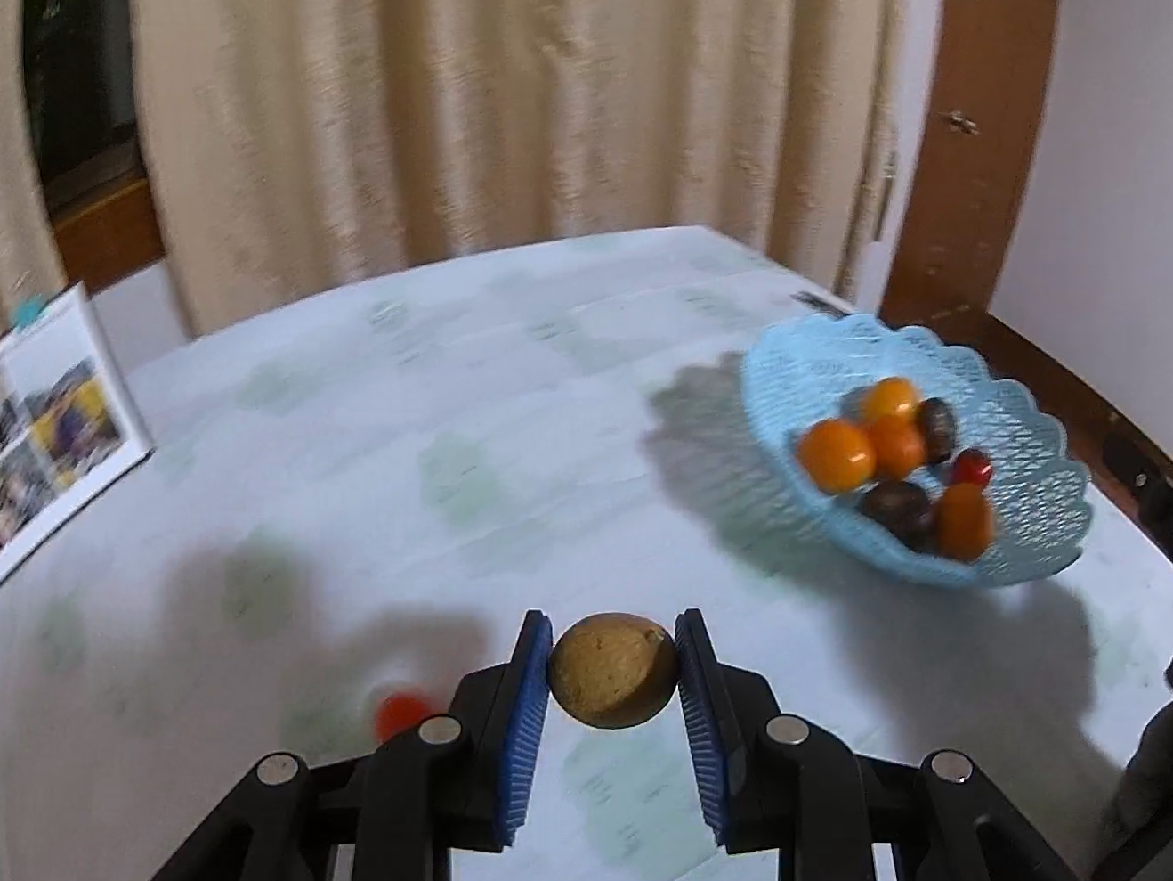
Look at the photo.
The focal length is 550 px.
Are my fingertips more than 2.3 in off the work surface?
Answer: yep
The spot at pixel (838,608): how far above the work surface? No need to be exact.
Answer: Its height is 0 in.
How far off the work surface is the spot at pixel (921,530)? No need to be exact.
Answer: It's 1 in up.
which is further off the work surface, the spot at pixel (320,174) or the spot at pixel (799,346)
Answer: It's the spot at pixel (320,174).
